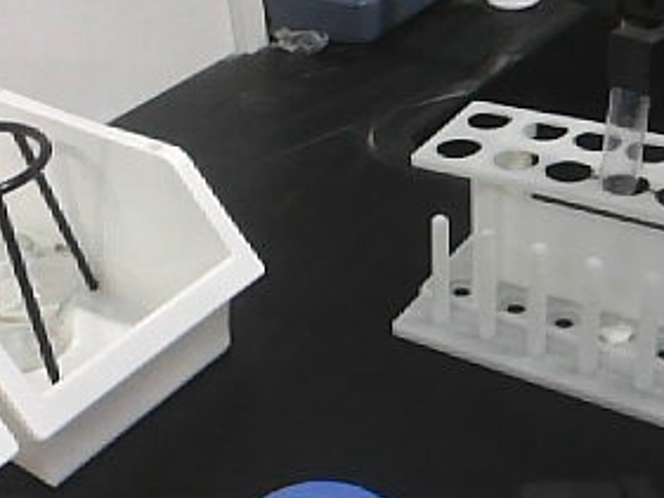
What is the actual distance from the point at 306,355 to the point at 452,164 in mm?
132

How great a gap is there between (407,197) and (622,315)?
22.0cm

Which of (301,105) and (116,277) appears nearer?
(116,277)

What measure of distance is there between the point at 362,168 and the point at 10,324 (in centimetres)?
29.3

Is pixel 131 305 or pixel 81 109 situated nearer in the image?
pixel 131 305

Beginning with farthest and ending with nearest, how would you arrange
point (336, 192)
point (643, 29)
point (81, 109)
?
point (81, 109) → point (336, 192) → point (643, 29)

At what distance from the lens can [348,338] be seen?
0.643 metres

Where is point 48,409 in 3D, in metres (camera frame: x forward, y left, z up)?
(0.517, 0.126, -0.073)

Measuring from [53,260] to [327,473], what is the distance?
206 mm

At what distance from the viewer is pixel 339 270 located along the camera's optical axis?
0.699 m

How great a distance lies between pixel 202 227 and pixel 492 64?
1.274 feet

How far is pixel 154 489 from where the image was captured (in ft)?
1.831

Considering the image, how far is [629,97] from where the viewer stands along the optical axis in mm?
524

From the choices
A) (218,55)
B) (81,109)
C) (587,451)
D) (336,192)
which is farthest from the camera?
(218,55)

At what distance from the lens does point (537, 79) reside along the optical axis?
91.0cm

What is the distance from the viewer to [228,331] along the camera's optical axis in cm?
63.5

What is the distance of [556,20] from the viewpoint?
978 mm

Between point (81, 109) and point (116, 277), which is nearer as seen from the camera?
point (116, 277)

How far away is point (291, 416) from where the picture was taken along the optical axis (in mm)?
594

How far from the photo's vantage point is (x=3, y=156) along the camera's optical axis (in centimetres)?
63.5

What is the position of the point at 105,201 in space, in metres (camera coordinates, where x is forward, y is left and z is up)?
(0.650, 0.127, 0.026)

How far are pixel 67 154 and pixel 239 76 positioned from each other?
300mm

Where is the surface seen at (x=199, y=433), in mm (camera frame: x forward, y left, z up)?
(589, 67, -94)
